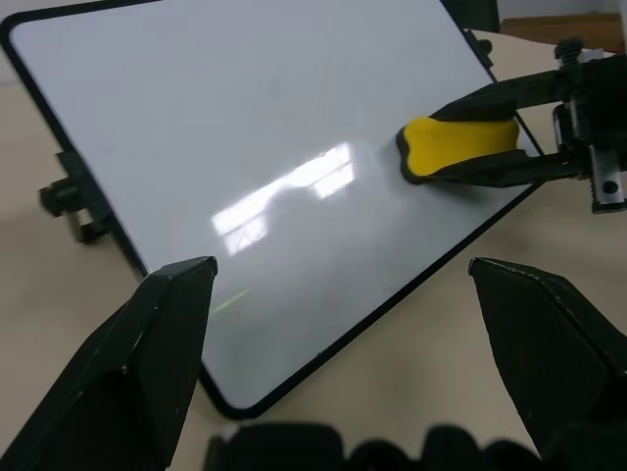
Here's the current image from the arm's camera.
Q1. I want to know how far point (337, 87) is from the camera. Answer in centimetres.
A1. 22.0 centimetres

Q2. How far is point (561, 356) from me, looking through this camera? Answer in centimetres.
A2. 6.8 centimetres

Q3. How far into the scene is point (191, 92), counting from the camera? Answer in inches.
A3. 7.3 inches

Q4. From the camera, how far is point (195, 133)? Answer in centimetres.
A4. 17.9 centimetres

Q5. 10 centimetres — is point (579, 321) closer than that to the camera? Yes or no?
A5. yes

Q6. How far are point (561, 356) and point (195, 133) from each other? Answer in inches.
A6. 6.5 inches

